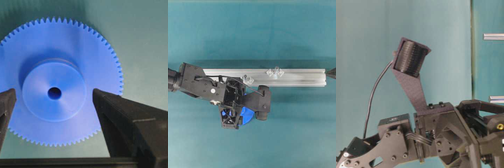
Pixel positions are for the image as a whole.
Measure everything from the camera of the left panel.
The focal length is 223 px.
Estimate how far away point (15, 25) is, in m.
0.209
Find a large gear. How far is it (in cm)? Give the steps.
Position in the image: (41, 52)
Endpoints: (21, 26), (91, 136)
Apparent span = sqrt((91 - 21)^2 + (136 - 26)^2) = 130 px
True span: about 13.1 cm
Distance from the camera = focal length * true span / apparent span = 223 * 13.1 / 130 = 22.5 cm
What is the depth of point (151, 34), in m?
0.214
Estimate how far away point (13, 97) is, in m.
0.157
